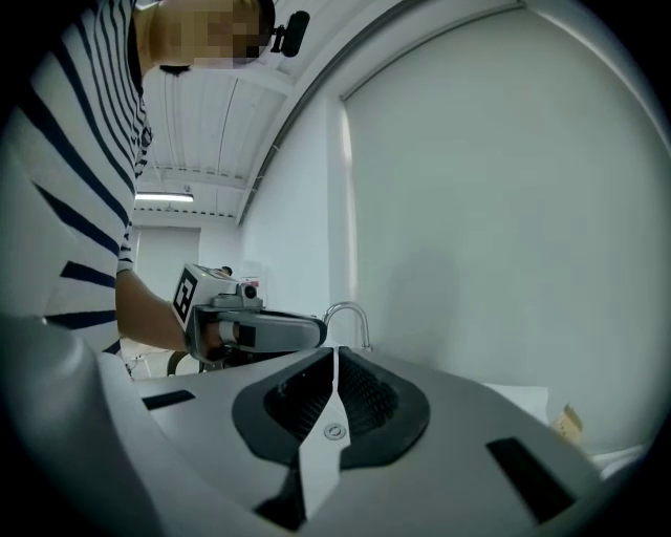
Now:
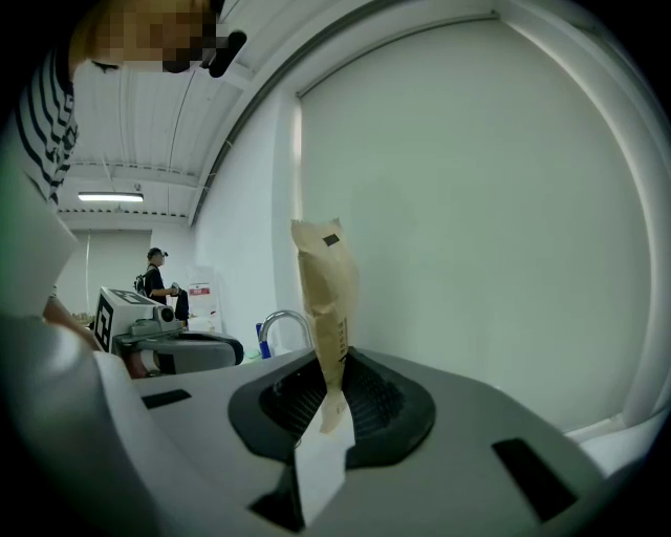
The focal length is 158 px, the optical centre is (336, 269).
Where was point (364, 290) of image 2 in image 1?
[419, 287]
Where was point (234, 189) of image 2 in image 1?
[284, 190]
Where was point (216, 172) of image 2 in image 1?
[263, 175]
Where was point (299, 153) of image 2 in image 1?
[349, 154]
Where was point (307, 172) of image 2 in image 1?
[358, 172]
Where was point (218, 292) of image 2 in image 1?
[267, 286]
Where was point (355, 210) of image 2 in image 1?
[411, 208]
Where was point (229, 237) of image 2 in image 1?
[279, 235]
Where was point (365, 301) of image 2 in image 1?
[420, 299]
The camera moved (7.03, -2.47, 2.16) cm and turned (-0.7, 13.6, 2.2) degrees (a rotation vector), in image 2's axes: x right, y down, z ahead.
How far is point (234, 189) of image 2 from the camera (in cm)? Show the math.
In image 1: (284, 190)
Lens distortion: too large to triangulate
Depth by eye ≈ 106.4 cm
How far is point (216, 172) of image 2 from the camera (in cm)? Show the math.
In image 1: (263, 175)
Lens distortion: too large to triangulate
Depth by eye ≈ 167.0 cm
